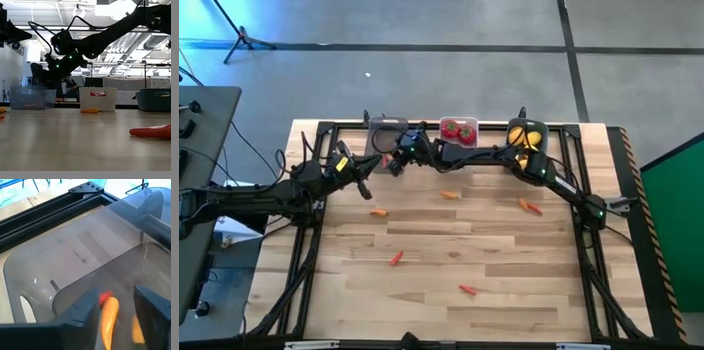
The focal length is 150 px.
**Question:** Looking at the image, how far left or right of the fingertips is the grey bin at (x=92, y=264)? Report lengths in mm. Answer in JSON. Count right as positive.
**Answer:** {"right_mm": -30}

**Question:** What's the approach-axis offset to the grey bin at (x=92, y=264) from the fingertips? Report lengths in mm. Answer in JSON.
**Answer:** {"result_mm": 119}

